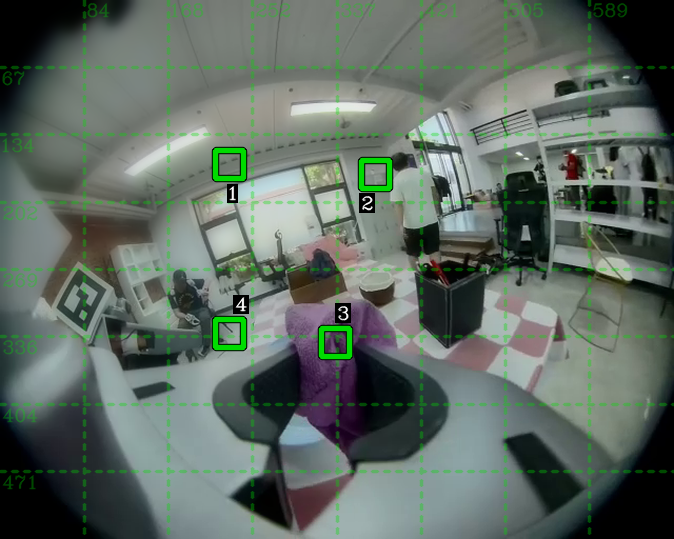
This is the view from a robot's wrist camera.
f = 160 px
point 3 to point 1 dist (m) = 3.79
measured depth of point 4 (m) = 2.03
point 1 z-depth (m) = 2.49
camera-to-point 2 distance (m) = 3.10
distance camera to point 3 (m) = 0.08
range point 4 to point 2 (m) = 4.03
